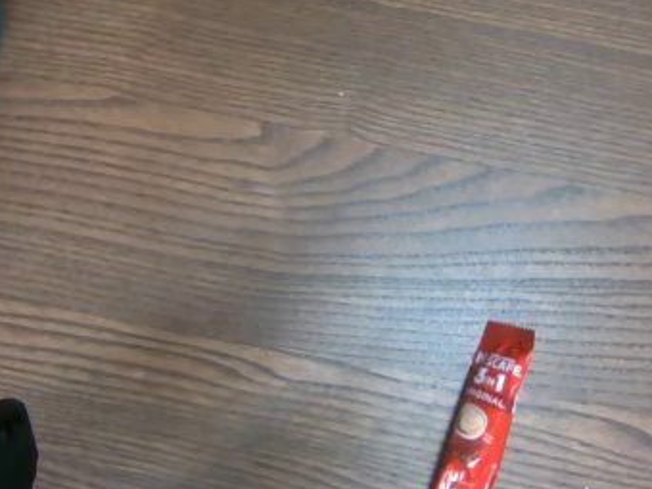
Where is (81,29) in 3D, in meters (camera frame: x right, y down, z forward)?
(-0.143, -0.126, 0.364)

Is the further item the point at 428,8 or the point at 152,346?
the point at 428,8

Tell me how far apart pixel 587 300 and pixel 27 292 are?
302 mm

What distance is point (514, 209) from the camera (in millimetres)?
348

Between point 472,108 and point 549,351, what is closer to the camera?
point 549,351

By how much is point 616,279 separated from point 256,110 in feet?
0.737

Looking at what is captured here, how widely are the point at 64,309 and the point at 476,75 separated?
265 millimetres

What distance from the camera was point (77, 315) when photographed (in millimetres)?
334

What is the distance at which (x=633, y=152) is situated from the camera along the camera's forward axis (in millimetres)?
355

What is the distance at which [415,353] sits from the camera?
333 millimetres

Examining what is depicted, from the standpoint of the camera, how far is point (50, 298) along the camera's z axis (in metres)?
0.335

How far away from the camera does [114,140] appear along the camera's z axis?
1.153ft

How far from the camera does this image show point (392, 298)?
1.109 ft

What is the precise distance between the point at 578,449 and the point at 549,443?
1.6 cm

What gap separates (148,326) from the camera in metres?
0.333

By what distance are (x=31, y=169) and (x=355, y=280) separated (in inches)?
7.43

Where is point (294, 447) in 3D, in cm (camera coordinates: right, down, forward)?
(-1.6, 10.4, 32.4)

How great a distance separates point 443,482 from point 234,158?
20.3 centimetres

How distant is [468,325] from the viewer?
13.22 inches

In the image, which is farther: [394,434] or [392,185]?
[392,185]

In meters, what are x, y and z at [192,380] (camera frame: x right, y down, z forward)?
(-0.068, 0.070, 0.329)
